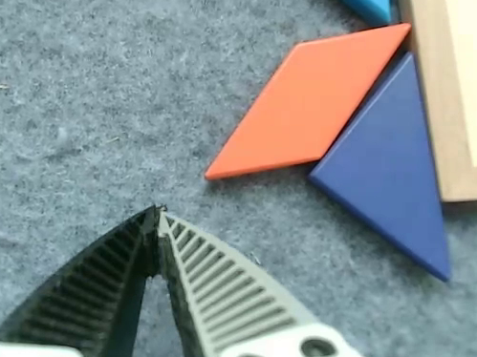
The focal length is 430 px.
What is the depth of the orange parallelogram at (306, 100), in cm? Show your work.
Actual size ≈ 2.5 cm
Opposite edges: (272, 76), (343, 126)
Size in pixels = √((343 - 272)² + (126 - 76)²) = 87 px
Depth = focal length × actual size / size in pixels = 430 × 2.5 / 87 = 12.4 cm
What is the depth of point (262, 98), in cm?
12.7
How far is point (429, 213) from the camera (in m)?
0.119
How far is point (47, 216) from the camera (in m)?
0.141
